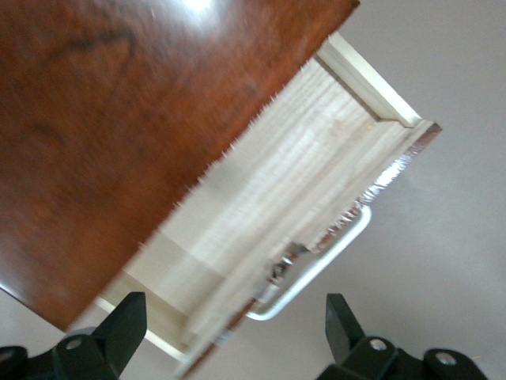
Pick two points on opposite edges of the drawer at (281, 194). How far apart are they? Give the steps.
Physical size ≈ 32.3 cm
Opposite edges: (147, 338), (386, 82)
Size in pixels = √((386 - 147)² + (338 - 82)²) = 350 px
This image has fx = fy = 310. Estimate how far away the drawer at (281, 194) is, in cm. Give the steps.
Distance from the camera = focal length · physical size / size in pixels = 310 · 32.3 / 350 = 28.6 cm
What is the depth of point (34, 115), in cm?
21.7
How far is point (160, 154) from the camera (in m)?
0.220
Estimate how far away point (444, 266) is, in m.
0.457
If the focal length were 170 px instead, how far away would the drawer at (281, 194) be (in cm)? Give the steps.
Distance from the camera = focal length · physical size / size in pixels = 170 · 32.3 / 350 = 15.7 cm
